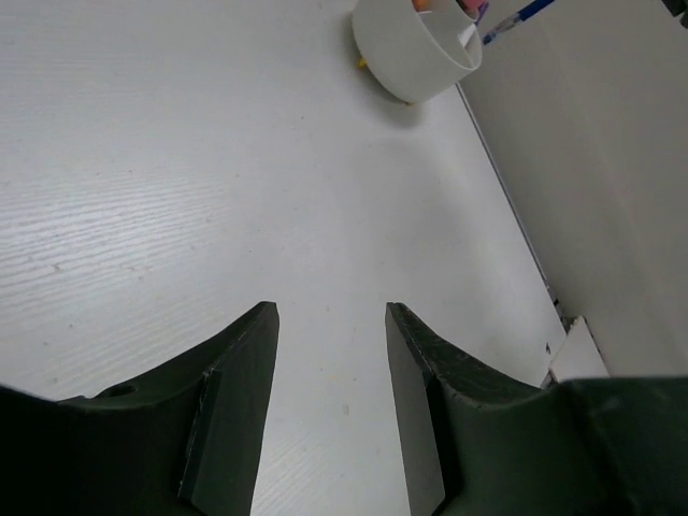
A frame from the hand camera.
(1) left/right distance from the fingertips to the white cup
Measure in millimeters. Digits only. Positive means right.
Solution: +79
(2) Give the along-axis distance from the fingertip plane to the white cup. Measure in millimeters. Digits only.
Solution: 376
